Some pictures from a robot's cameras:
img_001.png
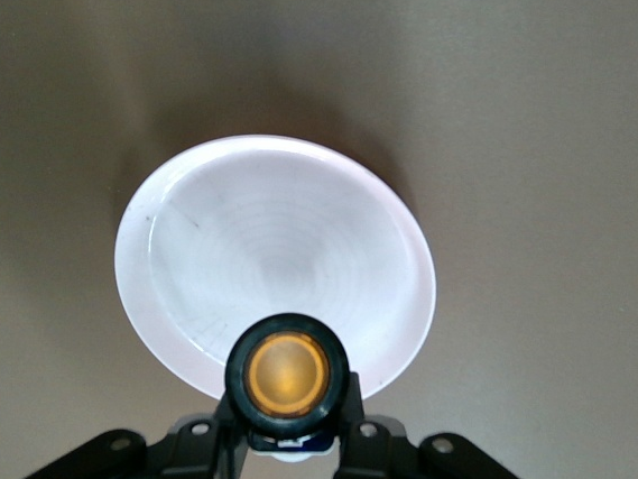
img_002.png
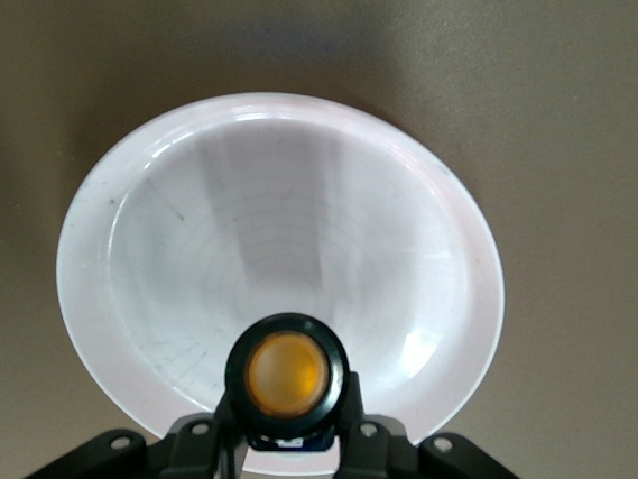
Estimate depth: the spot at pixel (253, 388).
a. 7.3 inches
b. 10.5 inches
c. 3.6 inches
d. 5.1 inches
d
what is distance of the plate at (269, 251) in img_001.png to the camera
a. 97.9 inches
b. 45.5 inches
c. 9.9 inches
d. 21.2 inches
c
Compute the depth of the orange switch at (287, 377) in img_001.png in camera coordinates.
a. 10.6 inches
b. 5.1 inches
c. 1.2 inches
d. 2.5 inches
b
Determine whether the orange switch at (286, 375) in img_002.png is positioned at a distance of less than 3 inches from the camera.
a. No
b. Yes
a
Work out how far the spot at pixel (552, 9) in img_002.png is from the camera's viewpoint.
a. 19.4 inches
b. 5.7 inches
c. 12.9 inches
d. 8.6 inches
b
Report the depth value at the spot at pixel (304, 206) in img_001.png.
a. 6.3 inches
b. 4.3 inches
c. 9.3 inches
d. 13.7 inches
c
